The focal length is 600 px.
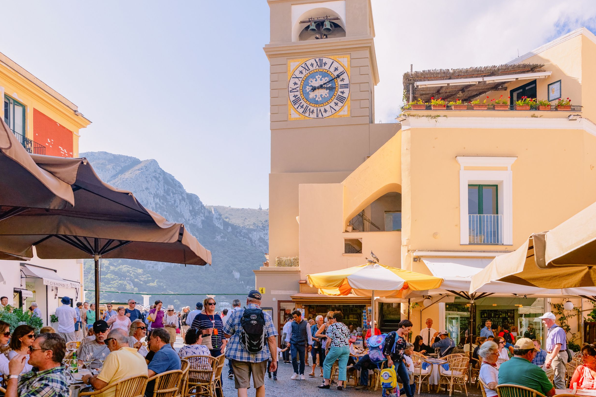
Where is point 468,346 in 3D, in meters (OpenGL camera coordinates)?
(3.64, -3.16, -12.66)

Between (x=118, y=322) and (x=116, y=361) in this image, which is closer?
(x=116, y=361)

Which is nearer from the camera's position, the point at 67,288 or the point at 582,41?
the point at 582,41

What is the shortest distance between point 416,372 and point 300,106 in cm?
1545

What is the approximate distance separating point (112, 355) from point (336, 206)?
1515cm

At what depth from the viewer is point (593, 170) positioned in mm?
17504

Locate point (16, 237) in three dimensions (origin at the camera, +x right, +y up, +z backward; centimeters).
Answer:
(-399, -55, -857)

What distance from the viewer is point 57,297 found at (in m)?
23.5

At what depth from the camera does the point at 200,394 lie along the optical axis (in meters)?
8.37

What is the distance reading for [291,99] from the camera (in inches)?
974

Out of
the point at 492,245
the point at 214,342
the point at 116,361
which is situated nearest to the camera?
the point at 116,361

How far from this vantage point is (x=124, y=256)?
31.6ft

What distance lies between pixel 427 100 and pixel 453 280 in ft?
33.0

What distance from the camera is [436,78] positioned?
20.0 meters

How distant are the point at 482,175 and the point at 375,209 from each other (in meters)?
6.43

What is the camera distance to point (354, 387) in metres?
11.8

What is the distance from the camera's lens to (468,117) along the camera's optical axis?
1745 centimetres

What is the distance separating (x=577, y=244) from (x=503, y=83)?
18.1 meters

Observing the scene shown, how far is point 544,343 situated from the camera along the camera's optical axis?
696 inches

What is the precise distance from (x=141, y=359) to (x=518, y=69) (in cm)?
1728

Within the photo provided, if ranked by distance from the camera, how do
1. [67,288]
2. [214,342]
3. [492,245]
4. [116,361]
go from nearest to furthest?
[116,361] → [214,342] → [492,245] → [67,288]

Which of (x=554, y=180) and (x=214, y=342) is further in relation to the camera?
(x=554, y=180)

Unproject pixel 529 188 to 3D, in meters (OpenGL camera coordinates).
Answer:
(6.72, 0.28, -17.22)
